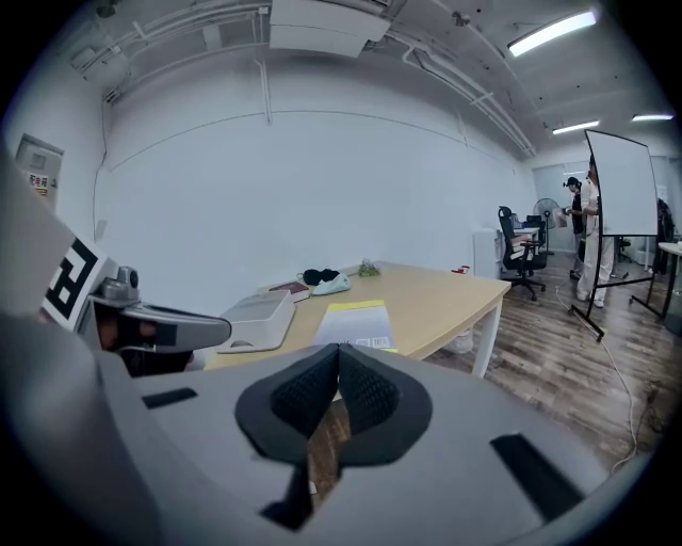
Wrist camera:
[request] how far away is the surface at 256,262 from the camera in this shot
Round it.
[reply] 107 centimetres.
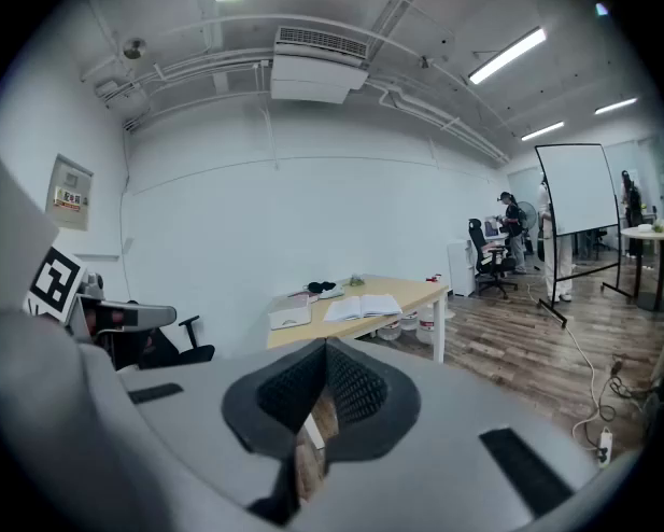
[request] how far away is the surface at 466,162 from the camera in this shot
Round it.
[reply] 263 centimetres.
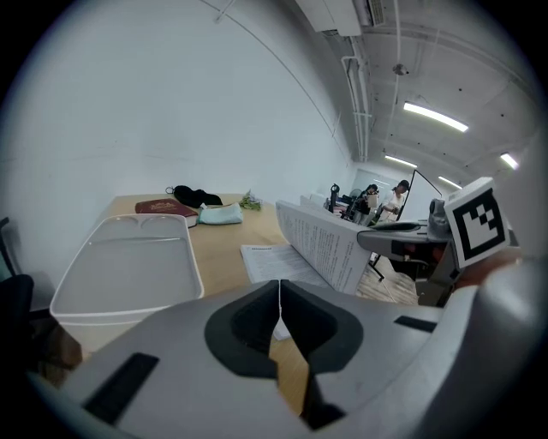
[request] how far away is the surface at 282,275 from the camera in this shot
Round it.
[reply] 28 centimetres.
